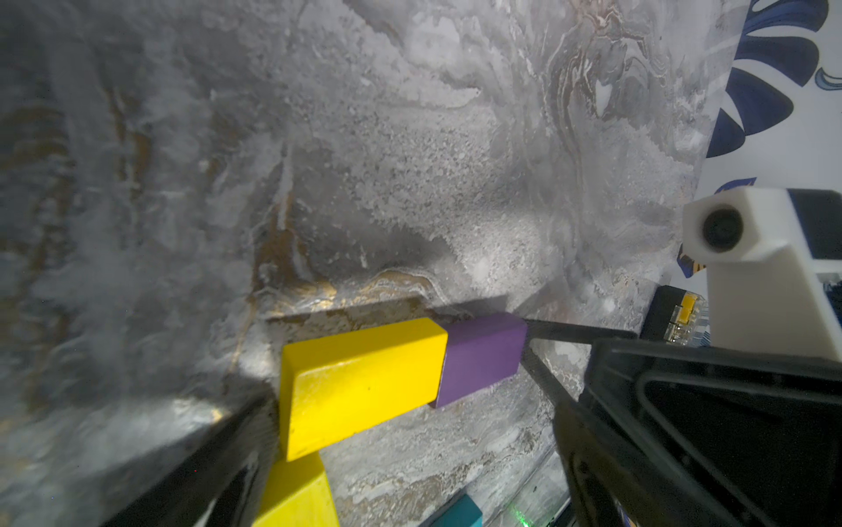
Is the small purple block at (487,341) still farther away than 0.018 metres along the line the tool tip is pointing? yes
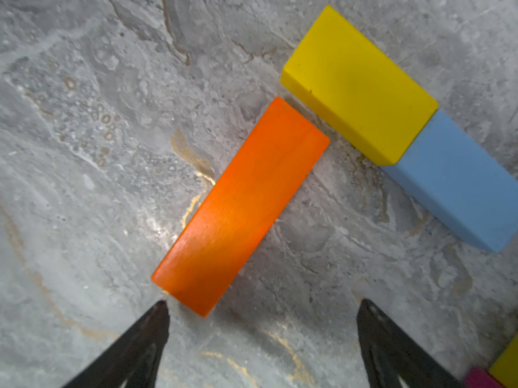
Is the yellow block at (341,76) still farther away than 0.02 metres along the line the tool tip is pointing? yes
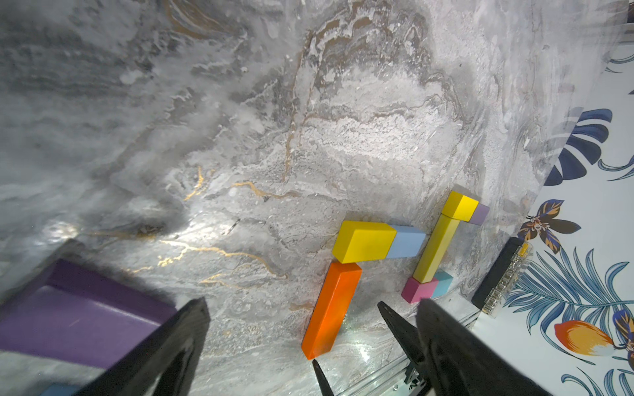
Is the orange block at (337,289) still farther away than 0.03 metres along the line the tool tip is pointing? yes
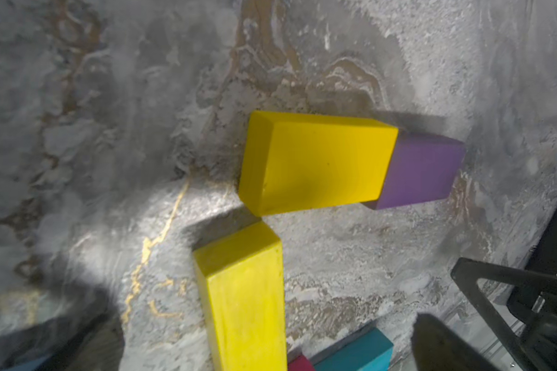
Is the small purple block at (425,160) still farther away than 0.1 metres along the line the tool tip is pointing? no
